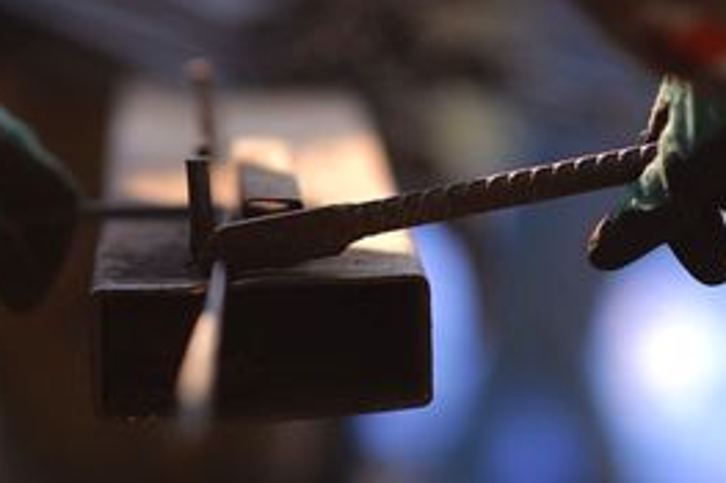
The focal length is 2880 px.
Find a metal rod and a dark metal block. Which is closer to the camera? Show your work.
Metal rod: at (202, 357), depth ~ 121.0 cm
Dark metal block: at (266, 310), depth ~ 143.4 cm
Comparison: 121.0 < 143.4
Answer: metal rod
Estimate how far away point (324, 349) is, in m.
1.440
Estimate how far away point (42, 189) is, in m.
1.701
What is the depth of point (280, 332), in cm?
143.6
